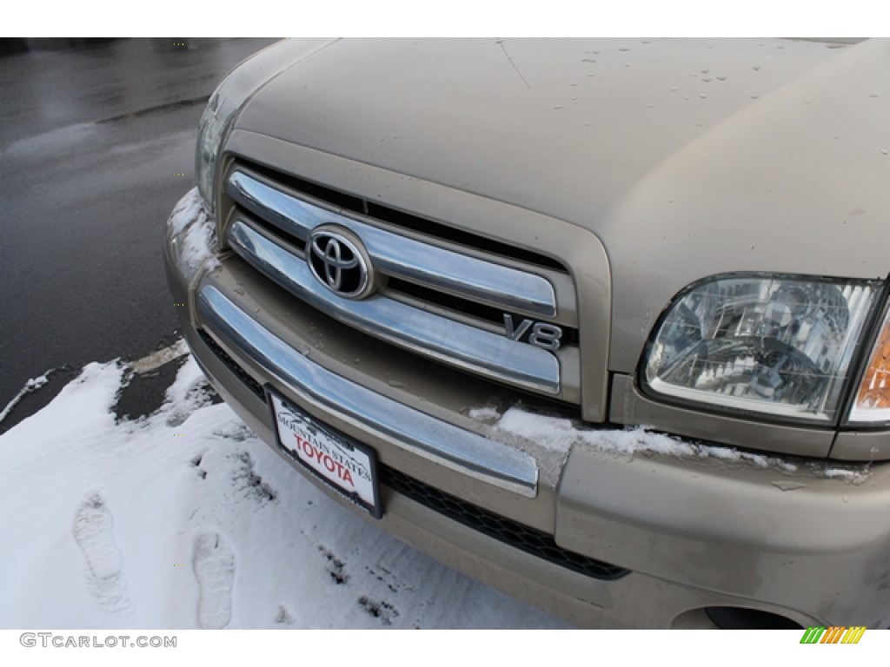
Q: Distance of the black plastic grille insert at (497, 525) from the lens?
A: 1.71 m.
